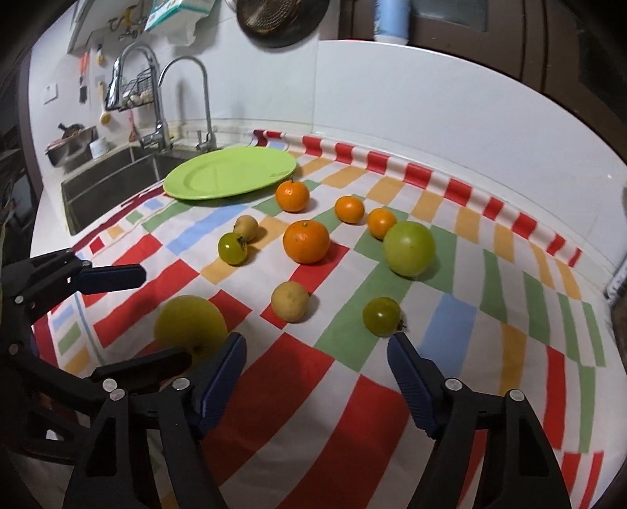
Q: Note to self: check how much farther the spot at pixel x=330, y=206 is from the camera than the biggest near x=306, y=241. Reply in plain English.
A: The gap is 3.8 inches.
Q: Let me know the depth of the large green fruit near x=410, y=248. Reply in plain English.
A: Looks like 7.5 inches.
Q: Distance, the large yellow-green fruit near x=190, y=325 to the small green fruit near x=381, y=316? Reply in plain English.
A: They're about 4.8 inches apart.
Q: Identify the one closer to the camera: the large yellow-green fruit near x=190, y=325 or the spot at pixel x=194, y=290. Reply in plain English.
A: The nearer one is the large yellow-green fruit near x=190, y=325.
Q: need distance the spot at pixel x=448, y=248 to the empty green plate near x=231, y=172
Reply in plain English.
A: Around 13.6 inches.
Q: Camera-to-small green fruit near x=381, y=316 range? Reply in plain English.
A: 6.3 inches from the camera.
